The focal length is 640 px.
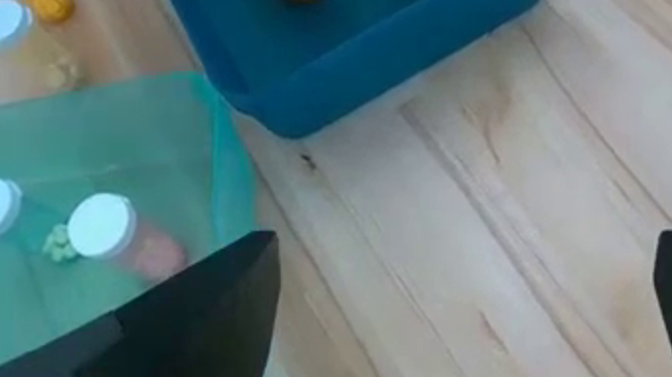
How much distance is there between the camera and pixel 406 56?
30.8 centimetres

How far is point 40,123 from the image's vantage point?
30.9 centimetres

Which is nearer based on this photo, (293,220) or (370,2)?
(293,220)

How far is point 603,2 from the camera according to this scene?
32.7cm

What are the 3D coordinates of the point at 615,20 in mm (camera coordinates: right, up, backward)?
(148, 89, -322)

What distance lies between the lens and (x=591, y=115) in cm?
30.6

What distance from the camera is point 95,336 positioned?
0.074m

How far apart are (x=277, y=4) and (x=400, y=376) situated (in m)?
0.216

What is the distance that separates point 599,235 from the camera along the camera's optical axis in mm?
285

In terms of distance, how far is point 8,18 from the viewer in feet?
1.071

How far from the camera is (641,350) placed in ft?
0.869

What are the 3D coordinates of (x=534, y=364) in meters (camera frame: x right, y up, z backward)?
(0.085, -0.075, -0.272)

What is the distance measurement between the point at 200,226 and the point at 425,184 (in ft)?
0.376

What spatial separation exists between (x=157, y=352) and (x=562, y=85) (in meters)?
0.288

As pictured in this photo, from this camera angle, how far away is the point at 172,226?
0.336 metres

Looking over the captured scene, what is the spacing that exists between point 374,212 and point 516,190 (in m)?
0.069

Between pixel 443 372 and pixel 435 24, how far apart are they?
6.14 inches

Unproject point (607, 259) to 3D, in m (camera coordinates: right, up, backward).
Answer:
(0.122, -0.032, -0.280)

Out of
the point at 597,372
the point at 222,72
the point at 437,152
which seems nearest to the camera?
the point at 597,372

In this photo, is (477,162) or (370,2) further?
(370,2)

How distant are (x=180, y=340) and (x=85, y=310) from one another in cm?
27.7

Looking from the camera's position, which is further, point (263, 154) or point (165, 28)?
point (165, 28)

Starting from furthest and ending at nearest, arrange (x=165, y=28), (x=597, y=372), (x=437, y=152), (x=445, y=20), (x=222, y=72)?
(x=165, y=28) > (x=222, y=72) > (x=437, y=152) > (x=445, y=20) > (x=597, y=372)
